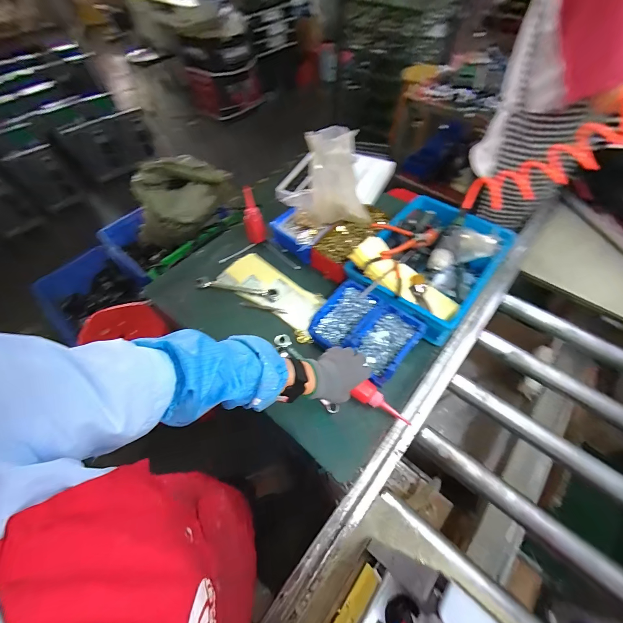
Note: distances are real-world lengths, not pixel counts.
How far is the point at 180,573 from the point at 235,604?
0.25m

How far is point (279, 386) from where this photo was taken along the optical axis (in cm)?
40.9

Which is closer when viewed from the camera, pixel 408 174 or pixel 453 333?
pixel 453 333

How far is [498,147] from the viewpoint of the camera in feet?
2.87

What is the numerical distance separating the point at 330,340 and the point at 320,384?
179 mm

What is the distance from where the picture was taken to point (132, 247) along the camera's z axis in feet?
5.23

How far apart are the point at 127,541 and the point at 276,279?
2.059ft

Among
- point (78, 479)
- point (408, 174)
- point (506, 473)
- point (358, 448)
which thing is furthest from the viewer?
point (408, 174)

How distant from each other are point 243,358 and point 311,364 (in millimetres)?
155

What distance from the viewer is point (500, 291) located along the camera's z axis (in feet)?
2.55

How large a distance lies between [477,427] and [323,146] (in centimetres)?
117.1

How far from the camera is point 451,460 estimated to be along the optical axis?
1.862 ft

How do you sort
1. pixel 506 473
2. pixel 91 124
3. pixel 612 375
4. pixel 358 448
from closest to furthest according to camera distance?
pixel 358 448, pixel 506 473, pixel 612 375, pixel 91 124

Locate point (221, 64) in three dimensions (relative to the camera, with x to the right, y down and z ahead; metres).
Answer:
(-0.676, -1.868, 2.202)

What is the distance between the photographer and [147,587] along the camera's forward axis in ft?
0.60

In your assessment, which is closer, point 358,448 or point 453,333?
point 358,448

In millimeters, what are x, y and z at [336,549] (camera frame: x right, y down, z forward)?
(42, 398, 488)

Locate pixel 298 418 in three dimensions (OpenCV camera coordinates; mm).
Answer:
(-26, 211, 576)

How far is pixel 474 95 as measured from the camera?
1316 millimetres

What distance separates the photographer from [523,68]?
29.73 inches

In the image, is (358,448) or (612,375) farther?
(612,375)

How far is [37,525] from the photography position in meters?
0.16

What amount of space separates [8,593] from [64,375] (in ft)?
0.41
